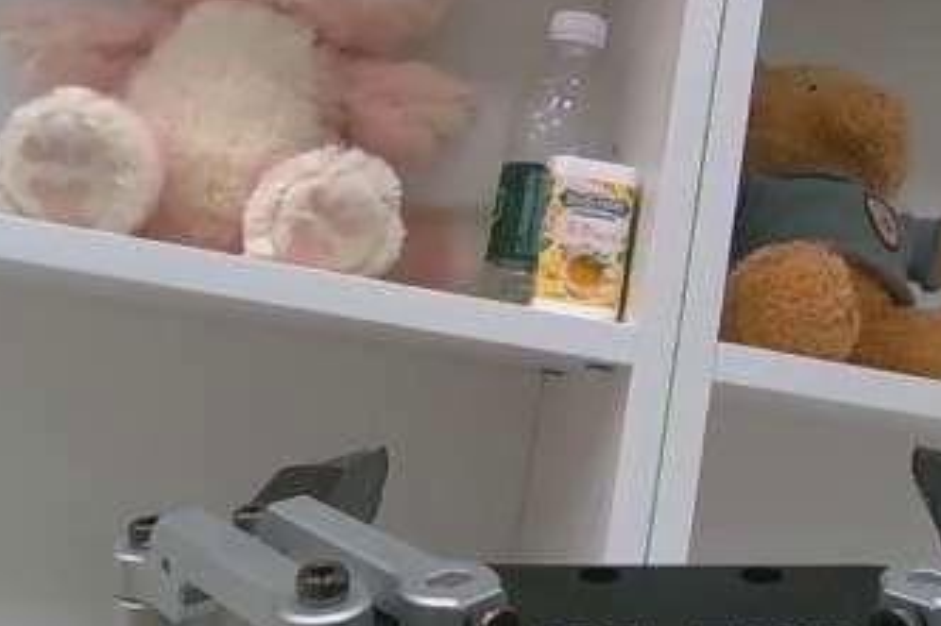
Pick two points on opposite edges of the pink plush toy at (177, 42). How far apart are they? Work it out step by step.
Real size ≈ 23.7 cm
Edge pixels: (11, 13), (469, 93)
Size in pixels = √((469 − 11)² + (93 − 13)²) = 465 px
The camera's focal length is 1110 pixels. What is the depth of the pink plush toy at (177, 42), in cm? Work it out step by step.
Depth = focal length × real size ÷ size in pixels = 1110 × 23.7 ÷ 465 = 56.6 cm
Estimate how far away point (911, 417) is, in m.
0.55
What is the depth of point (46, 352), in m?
0.66
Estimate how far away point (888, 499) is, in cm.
76.2
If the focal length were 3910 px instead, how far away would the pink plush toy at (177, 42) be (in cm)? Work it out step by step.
Depth = focal length × real size ÷ size in pixels = 3910 × 23.7 ÷ 465 = 199.3 cm
